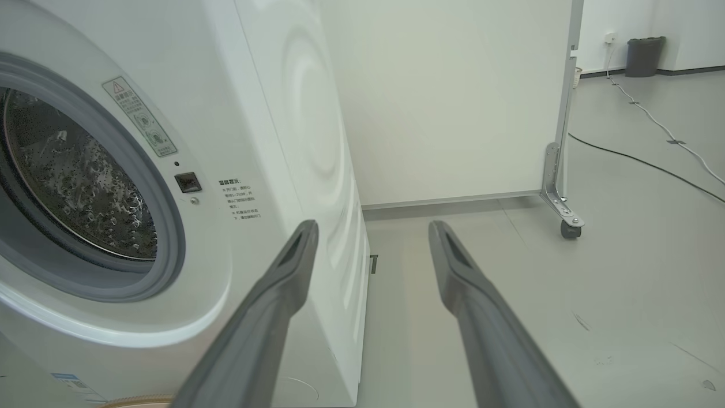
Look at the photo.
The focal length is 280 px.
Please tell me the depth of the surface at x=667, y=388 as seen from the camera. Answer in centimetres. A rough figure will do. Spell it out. Forty-one centimetres.
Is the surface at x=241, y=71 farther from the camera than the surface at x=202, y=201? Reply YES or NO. NO.
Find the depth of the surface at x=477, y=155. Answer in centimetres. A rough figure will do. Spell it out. Eighty-one centimetres.
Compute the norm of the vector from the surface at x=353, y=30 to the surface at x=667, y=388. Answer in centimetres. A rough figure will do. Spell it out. Ninety-one centimetres.
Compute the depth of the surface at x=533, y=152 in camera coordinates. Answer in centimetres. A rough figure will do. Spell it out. Seventy-nine centimetres.
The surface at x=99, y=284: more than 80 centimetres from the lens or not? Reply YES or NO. NO.
